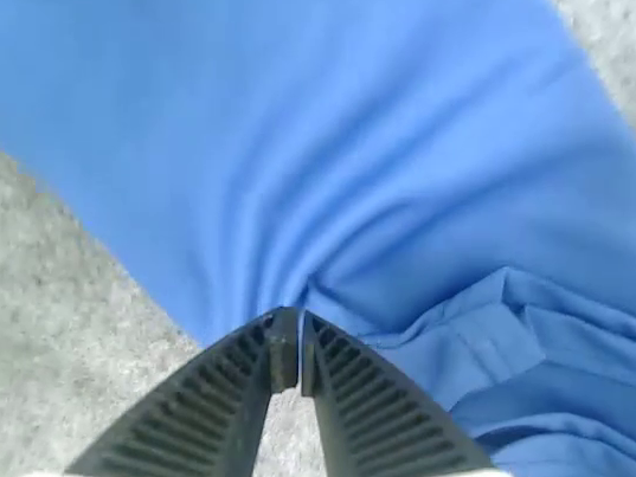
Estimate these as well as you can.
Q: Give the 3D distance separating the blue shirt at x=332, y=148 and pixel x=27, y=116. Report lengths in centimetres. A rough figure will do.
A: It comes to 9 cm.
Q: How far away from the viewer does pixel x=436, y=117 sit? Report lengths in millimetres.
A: 171 mm, roughly.
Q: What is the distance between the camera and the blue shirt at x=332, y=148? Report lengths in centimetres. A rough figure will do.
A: The blue shirt at x=332, y=148 sits about 17 cm away.
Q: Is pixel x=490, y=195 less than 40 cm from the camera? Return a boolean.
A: true
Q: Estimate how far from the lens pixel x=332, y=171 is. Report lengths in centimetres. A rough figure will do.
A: Approximately 17 cm.
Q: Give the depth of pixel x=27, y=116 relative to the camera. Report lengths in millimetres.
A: It's about 166 mm away.
